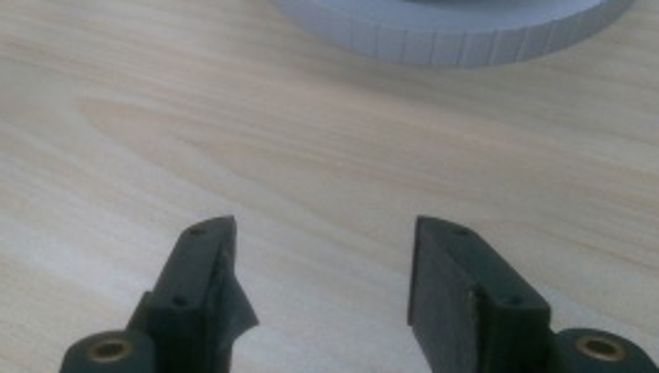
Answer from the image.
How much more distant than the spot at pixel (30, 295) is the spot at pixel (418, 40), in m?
Approximately 0.046 meters.

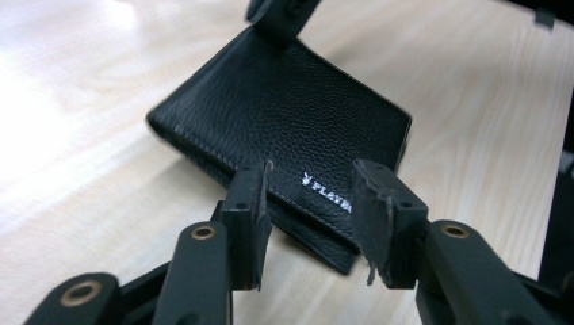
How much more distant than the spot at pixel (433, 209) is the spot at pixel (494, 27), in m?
Approximately 0.165 meters.

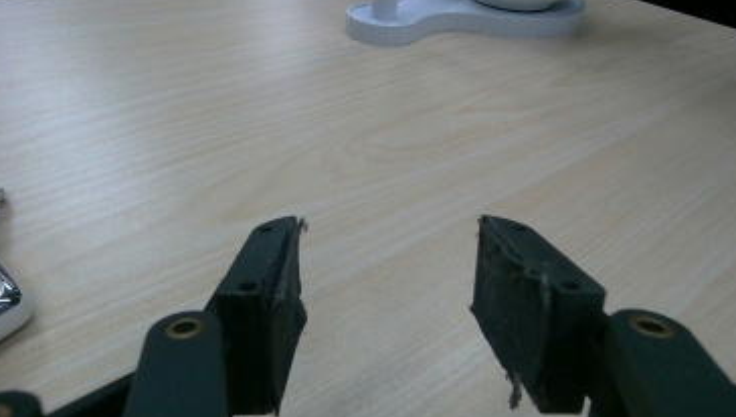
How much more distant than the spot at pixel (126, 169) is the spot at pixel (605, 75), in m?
Approximately 0.127 meters.

